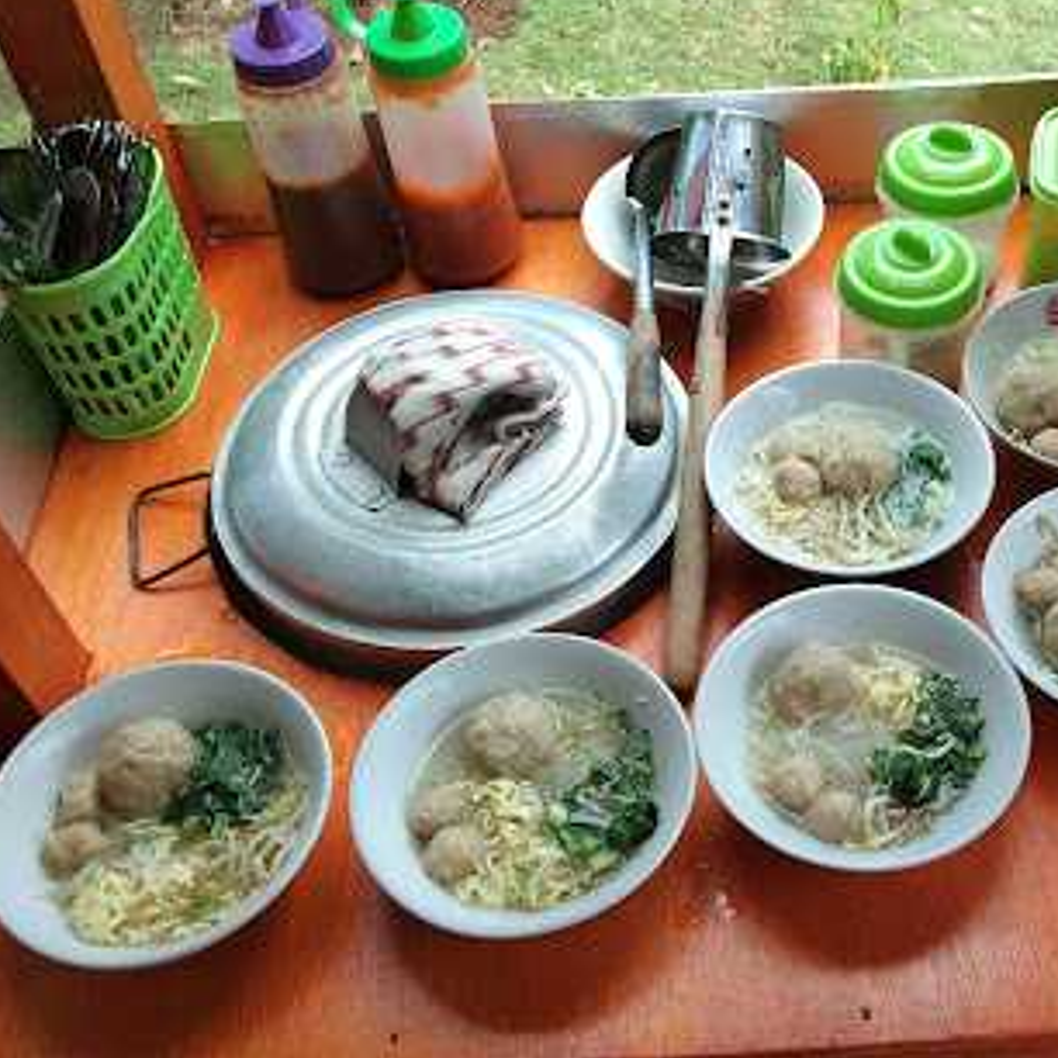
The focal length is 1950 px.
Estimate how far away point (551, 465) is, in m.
0.966
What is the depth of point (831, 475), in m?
0.952
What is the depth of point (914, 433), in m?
0.985
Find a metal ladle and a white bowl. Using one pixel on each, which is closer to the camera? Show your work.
Metal ladle: at (727, 250), depth ≈ 103.5 cm
White bowl: at (81, 745), depth ≈ 87.0 cm
Comparison: 87.0 < 103.5
Answer: white bowl
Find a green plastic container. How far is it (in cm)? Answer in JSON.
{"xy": [126, 330], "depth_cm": 97.4}
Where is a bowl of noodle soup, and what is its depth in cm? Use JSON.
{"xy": [153, 852], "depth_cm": 84.4}
